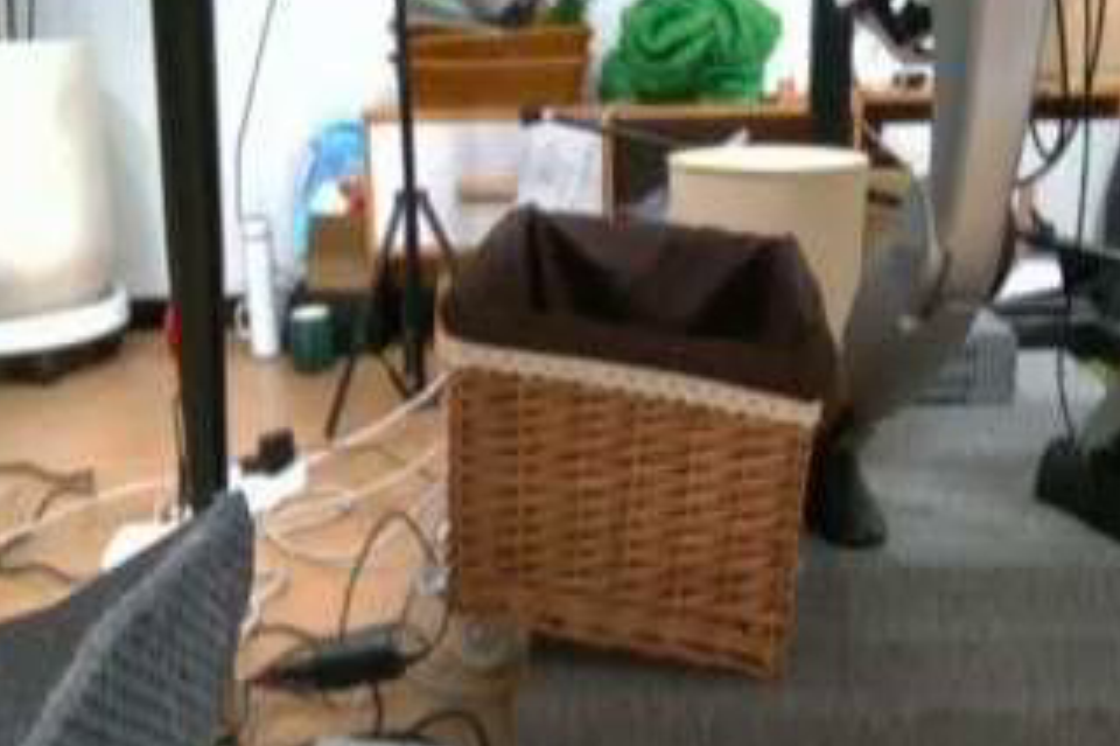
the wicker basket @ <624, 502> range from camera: 36.3 in
